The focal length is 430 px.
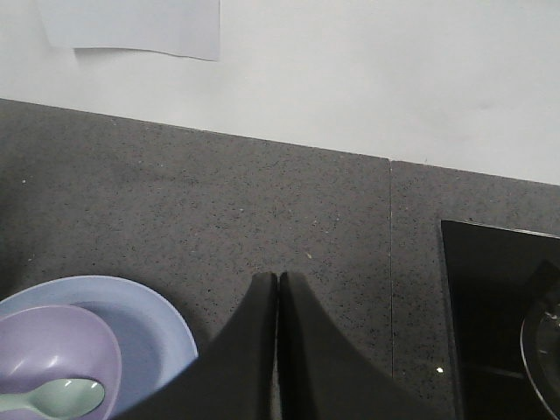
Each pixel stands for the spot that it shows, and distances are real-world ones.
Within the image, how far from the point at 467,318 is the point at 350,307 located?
113 millimetres

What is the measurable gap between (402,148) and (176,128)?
315mm

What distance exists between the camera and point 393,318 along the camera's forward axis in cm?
42.5

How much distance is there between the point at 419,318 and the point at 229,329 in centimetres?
38.4

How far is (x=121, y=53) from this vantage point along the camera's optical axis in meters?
0.555

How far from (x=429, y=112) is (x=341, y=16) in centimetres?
16.2

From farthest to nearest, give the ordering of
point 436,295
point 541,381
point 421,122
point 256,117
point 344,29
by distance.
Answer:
point 256,117 > point 421,122 > point 344,29 > point 436,295 > point 541,381

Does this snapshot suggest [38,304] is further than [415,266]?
No

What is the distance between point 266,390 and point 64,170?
21.70 inches

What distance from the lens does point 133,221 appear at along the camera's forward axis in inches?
19.35

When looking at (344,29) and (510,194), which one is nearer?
(344,29)

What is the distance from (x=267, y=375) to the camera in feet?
0.236

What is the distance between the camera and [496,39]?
18.32 inches

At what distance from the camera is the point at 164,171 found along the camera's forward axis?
55.3 cm

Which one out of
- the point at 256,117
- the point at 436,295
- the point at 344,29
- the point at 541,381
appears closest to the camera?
the point at 541,381

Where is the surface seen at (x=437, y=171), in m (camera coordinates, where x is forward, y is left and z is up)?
(0.582, -0.209, 0.033)

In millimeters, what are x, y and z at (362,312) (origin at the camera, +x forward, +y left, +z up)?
(428, -80, -116)

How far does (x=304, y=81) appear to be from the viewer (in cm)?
53.7

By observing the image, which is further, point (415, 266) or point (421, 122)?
point (421, 122)

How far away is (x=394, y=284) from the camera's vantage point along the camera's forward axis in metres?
0.453

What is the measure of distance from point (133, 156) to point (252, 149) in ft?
0.515

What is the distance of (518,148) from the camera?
551 mm

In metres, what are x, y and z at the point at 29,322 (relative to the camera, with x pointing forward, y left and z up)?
(0.354, 0.206, -0.103)
